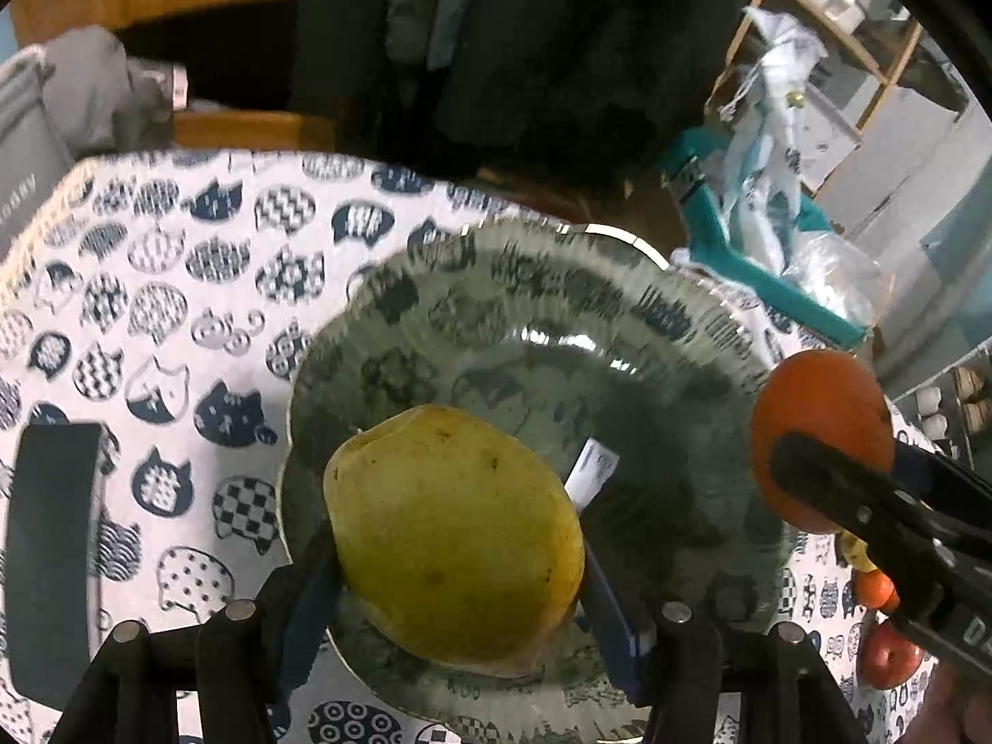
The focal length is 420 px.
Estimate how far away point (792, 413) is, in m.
0.10
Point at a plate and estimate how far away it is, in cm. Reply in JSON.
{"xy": [679, 311], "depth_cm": 25.0}
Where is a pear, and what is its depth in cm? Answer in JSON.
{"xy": [451, 530], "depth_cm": 8.0}
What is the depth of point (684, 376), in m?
0.23
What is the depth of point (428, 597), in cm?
8.1
